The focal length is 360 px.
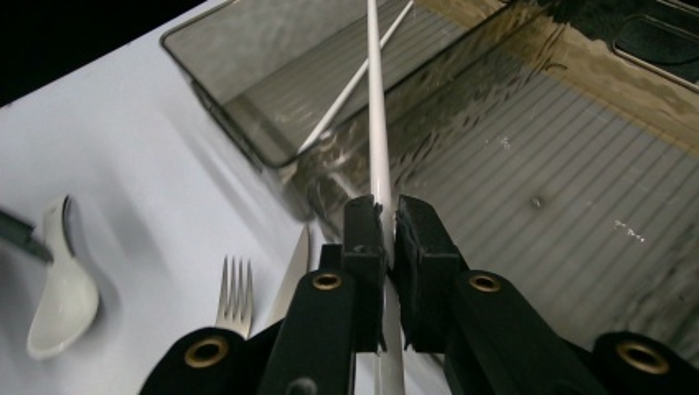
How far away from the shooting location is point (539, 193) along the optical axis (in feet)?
0.818

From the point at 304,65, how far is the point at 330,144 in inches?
6.62

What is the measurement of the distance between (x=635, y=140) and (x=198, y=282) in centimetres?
33.0

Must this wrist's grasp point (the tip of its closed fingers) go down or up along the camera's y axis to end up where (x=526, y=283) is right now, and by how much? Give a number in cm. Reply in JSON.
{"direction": "down", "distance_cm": 4.7}

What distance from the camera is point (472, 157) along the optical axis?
0.270 meters

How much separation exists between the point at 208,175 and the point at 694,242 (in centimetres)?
33.6

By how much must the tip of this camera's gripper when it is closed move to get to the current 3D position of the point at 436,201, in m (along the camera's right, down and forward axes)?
(0.053, -0.004, 0.143)

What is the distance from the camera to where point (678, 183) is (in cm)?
24.0

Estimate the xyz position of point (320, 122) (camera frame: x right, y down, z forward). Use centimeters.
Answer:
(-2.4, -6.3, 30.0)

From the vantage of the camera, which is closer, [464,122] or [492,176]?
[492,176]

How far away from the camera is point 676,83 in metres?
0.248

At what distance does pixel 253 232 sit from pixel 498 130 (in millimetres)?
202

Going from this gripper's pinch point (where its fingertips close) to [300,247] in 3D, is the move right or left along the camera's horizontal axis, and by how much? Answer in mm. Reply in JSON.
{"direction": "left", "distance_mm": 42}

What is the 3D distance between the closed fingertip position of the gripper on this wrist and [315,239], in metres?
0.143

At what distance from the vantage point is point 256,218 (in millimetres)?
265

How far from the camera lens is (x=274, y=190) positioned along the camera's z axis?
26.2cm

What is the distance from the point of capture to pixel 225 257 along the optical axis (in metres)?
0.252

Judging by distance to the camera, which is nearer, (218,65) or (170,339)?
(170,339)

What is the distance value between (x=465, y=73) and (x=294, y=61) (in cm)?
16.5

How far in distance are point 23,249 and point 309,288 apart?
0.689 feet

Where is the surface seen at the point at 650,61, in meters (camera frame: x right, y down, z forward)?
(0.214, -0.097, 0.253)

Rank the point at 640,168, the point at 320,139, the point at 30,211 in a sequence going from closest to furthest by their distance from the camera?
the point at 320,139, the point at 640,168, the point at 30,211

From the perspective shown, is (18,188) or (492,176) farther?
(18,188)

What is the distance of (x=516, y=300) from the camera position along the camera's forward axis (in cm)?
6.3

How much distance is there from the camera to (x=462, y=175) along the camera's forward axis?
0.862ft

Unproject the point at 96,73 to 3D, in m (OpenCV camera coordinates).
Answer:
(-0.261, -0.129, 0.368)

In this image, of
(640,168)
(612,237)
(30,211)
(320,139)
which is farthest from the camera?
(30,211)
